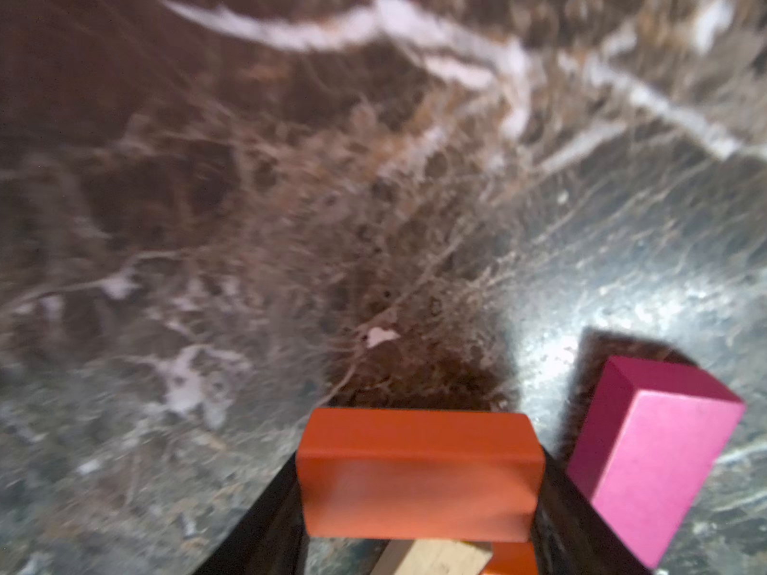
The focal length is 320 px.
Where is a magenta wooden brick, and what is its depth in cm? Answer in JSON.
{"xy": [664, 414], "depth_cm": 8.2}
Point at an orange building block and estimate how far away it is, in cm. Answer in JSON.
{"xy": [402, 474], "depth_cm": 7.8}
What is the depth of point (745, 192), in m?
0.08
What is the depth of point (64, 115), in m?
0.08
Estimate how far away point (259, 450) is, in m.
0.11
